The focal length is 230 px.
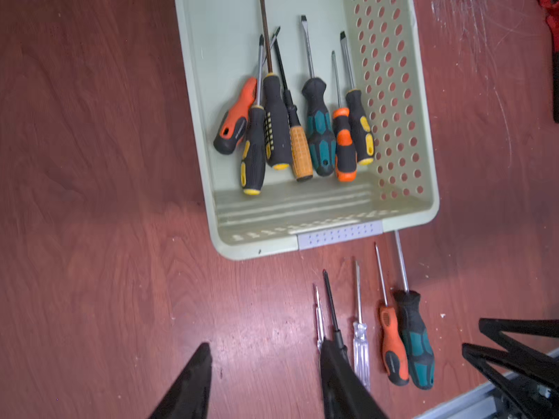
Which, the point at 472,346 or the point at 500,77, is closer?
the point at 472,346

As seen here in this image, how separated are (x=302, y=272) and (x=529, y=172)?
0.399m

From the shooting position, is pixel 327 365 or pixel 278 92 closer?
pixel 327 365

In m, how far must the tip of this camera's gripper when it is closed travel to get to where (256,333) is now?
0.180

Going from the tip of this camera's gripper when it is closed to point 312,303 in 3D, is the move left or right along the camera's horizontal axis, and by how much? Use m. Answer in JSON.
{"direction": "right", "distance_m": 0.042}

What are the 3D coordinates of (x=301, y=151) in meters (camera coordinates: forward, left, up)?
(0.261, -0.024, 0.060)

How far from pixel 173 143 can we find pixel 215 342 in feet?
0.662

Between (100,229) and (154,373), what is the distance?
0.470 ft

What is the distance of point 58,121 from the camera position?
0.710 ft

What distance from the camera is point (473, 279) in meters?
0.344

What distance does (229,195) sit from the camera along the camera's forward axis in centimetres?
25.5

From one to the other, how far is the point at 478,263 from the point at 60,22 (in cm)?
56.8

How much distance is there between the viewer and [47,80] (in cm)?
21.6

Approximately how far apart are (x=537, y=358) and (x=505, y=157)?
0.976ft

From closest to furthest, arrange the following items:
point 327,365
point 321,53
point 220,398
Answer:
point 327,365 < point 220,398 < point 321,53

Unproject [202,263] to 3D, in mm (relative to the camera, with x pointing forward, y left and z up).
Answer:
(245, 83, -54)

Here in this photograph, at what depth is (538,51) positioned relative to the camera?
405 millimetres

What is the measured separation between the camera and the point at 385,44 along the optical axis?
0.861ft

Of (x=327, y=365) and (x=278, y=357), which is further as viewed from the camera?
(x=278, y=357)

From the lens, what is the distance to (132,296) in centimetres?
22.5

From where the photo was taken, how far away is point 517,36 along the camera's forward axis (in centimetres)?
39.4

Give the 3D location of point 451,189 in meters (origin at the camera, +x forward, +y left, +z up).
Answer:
(0.341, -0.240, 0.026)

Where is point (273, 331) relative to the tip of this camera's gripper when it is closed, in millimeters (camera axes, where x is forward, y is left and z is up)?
(166, 3, -77)

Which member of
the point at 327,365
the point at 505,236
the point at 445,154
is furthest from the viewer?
the point at 505,236

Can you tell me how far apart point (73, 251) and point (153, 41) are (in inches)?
8.48

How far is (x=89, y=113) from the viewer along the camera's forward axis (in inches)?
8.81

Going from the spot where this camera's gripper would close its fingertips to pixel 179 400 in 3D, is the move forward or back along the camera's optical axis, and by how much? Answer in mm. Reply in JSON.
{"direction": "back", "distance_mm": 34}
